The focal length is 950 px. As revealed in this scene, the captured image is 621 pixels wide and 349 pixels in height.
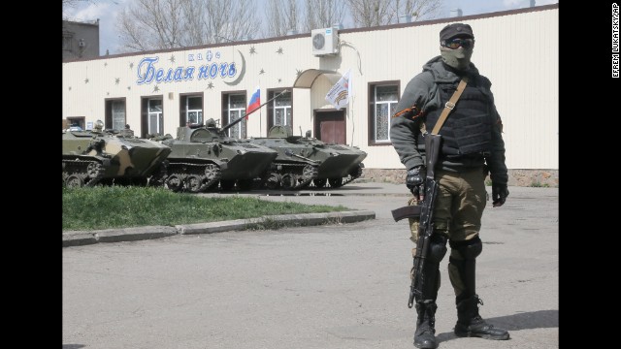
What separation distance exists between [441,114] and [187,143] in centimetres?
1830

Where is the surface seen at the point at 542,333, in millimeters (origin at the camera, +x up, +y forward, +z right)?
(-1073, 6352, 1562)

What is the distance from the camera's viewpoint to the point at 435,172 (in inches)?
240

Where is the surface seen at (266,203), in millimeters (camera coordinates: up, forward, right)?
(-480, 15852, -740)

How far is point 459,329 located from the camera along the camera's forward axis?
6320mm

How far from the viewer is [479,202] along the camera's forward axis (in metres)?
6.22

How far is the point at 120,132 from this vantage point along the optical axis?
81.3 feet

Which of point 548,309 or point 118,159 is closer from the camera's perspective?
point 548,309

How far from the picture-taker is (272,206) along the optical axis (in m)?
15.2

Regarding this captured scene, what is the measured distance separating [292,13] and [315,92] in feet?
69.5

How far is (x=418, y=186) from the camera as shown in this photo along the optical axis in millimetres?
6020

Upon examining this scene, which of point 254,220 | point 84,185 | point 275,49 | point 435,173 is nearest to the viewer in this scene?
point 435,173

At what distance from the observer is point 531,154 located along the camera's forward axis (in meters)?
28.8

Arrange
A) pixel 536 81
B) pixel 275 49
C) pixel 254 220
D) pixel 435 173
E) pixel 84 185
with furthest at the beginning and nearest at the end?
pixel 275 49 → pixel 536 81 → pixel 84 185 → pixel 254 220 → pixel 435 173

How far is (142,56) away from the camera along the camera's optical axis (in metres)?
39.0

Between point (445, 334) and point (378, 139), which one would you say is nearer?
point (445, 334)

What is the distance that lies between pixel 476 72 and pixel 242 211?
8202 millimetres

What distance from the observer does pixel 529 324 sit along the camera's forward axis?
6676mm

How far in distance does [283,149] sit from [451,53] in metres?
19.4

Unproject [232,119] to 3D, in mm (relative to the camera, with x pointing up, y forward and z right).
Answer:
(2115, 36469, -3014)

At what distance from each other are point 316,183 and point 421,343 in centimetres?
2076

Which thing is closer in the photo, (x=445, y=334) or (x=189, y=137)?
(x=445, y=334)

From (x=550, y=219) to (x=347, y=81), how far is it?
688 inches
